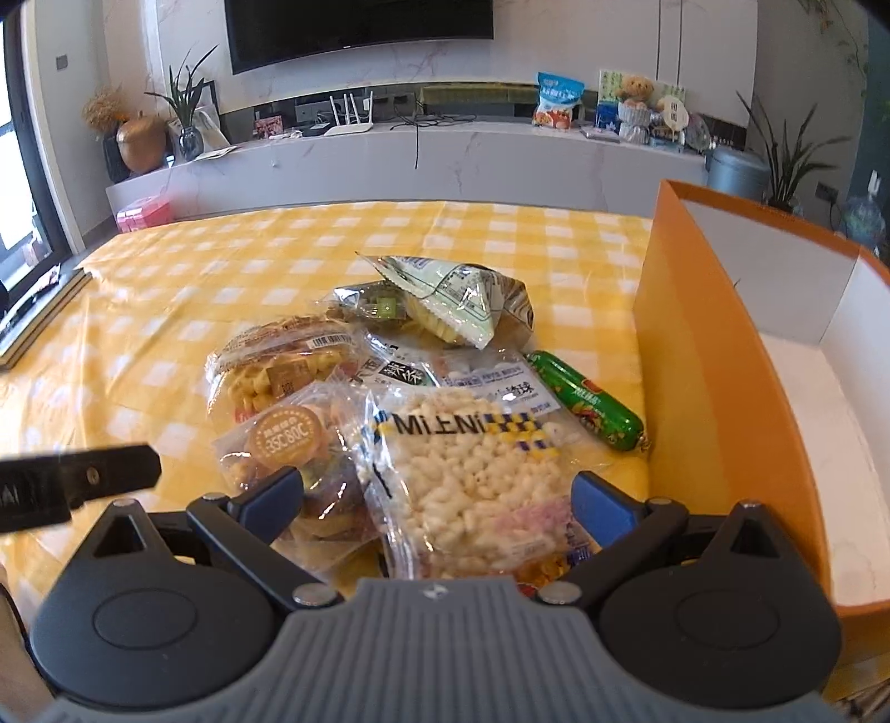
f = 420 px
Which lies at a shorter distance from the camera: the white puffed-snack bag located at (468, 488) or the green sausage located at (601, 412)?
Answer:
white puffed-snack bag
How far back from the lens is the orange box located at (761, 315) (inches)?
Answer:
11.2
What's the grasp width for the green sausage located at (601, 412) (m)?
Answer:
0.022
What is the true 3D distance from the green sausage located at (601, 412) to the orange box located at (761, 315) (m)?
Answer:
0.208
